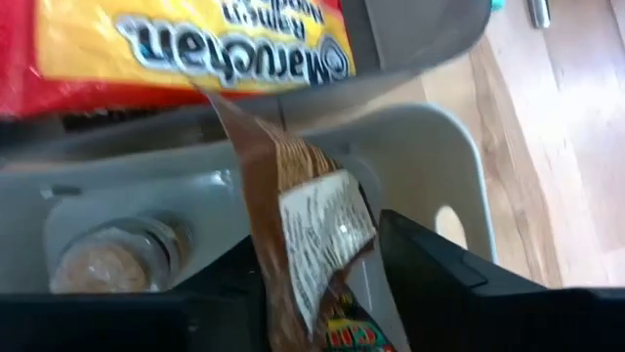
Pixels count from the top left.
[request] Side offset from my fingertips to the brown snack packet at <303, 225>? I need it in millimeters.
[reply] Left 12 mm
